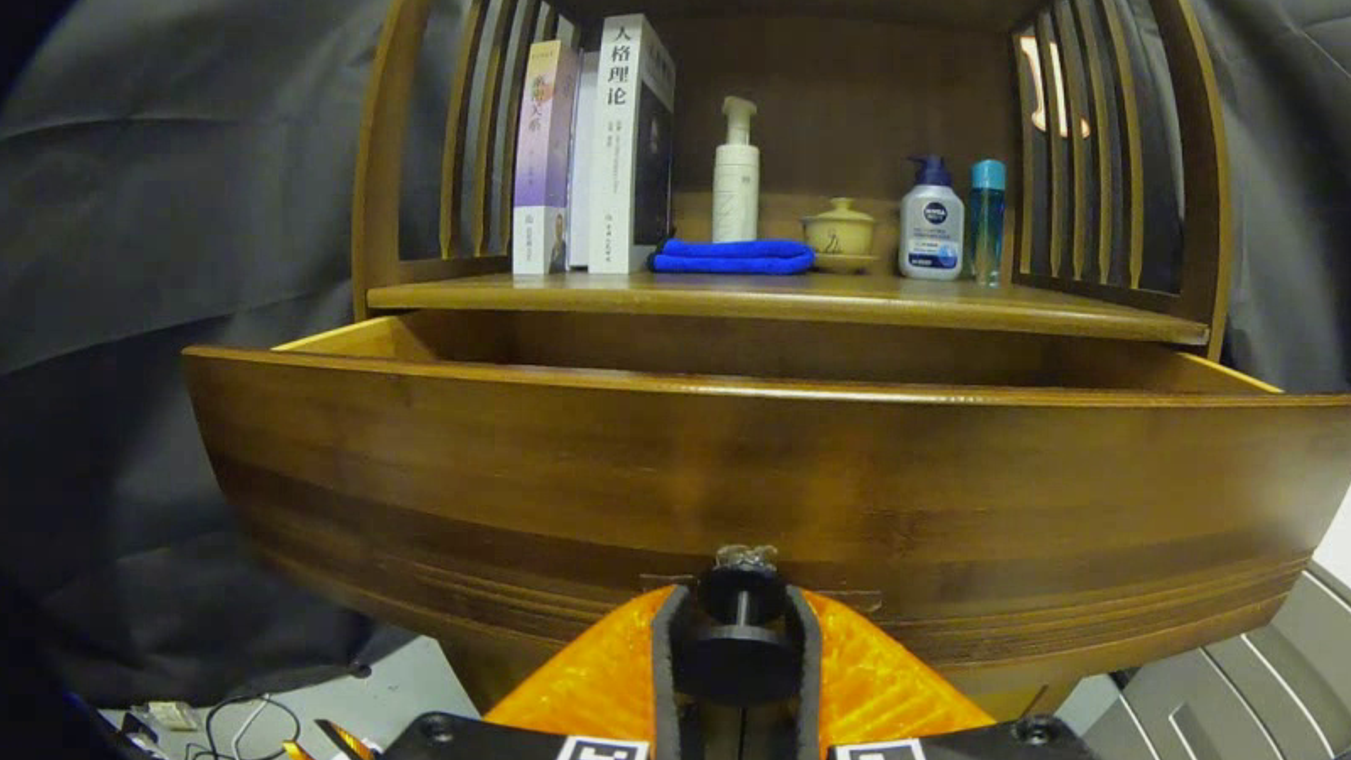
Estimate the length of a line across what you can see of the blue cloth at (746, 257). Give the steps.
Actual span ≈ 13.3 cm
Opposite edges: (654, 256), (813, 258)
Span in the image = √((813 - 654)² + (258 - 256)²) = 159 px
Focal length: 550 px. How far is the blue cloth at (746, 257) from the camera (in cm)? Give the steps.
Depth = focal length × actual span / span in the image = 550 × 13.3 / 159 = 46.0 cm
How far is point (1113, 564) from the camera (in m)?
0.162
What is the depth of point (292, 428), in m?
0.161
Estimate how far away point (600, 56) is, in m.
0.379
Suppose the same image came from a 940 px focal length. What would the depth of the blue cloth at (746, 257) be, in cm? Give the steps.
Depth = focal length × actual span / span in the image = 940 × 13.3 / 159 = 78.6 cm
